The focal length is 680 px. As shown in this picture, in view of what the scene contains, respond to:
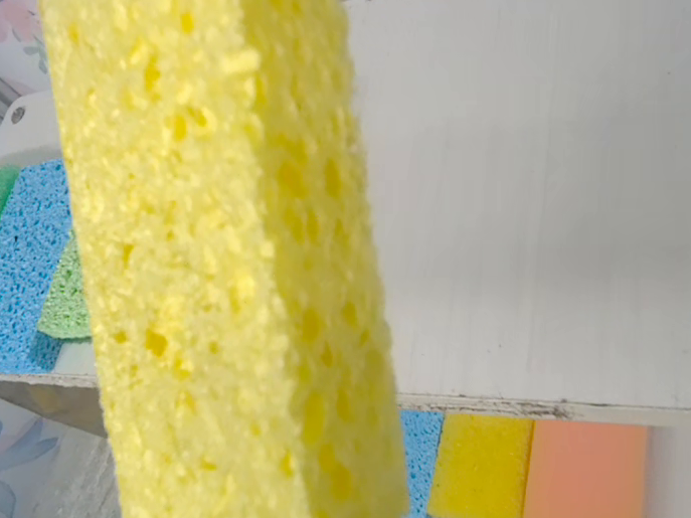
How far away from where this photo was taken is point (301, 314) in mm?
84

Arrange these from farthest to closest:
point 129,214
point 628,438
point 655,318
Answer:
point 628,438 > point 655,318 > point 129,214

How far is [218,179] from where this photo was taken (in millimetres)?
90

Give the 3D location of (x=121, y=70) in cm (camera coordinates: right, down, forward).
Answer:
(-3.6, -2.8, 10.7)

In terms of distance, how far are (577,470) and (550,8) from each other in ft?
0.922

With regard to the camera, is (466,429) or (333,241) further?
(466,429)

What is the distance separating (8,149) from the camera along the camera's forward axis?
0.475m

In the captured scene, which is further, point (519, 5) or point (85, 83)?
point (519, 5)

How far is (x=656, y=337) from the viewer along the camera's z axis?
20.5 cm

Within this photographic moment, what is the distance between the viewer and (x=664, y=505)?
43.4 centimetres

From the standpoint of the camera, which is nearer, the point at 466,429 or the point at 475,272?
the point at 475,272

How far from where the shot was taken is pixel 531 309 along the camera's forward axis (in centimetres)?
23.0

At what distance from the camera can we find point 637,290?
0.704 feet

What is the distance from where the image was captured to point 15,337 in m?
0.340

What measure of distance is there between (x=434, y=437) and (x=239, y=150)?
0.458 meters

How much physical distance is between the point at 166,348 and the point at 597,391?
146 mm

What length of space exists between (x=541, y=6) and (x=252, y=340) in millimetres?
249

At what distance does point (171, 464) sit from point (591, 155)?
0.190m

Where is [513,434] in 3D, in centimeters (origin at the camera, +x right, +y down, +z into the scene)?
(11.8, 11.7, 48.0)

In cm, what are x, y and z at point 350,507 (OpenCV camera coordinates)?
(0.0, 3.0, 8.7)

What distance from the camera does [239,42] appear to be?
0.271 ft

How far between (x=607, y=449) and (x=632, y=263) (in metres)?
0.257

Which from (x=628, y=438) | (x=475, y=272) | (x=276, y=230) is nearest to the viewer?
(x=276, y=230)
